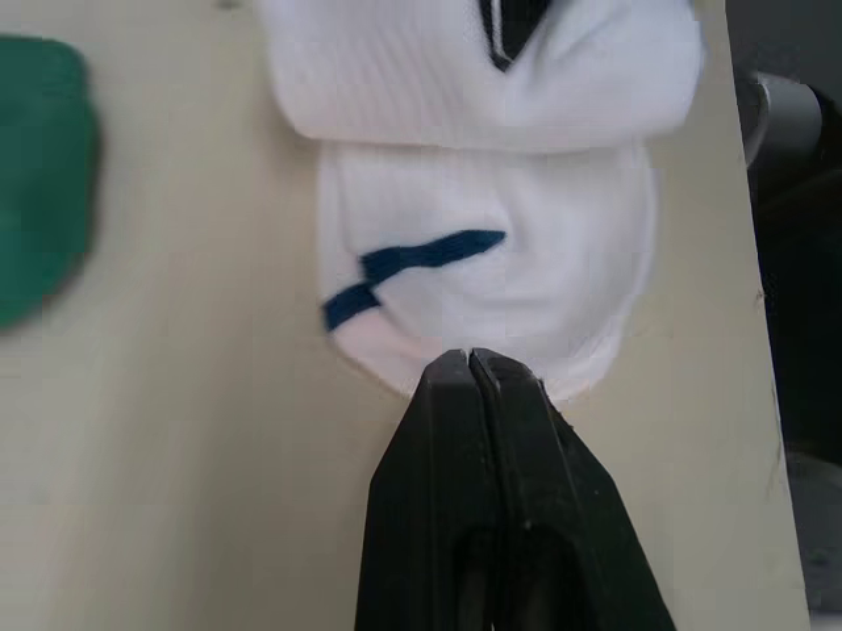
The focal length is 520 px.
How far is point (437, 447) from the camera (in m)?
0.07
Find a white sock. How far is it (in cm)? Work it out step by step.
Pixel: (557, 229)
Opposite edges: (321, 271), (646, 271)
Apparent size = 646 - 321 = 325 px
True size ≈ 8.5 cm
Depth = focal length * true size / apparent size = 520 * 8.5 / 325 = 13.6 cm
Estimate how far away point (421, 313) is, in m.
0.12
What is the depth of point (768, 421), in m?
0.13
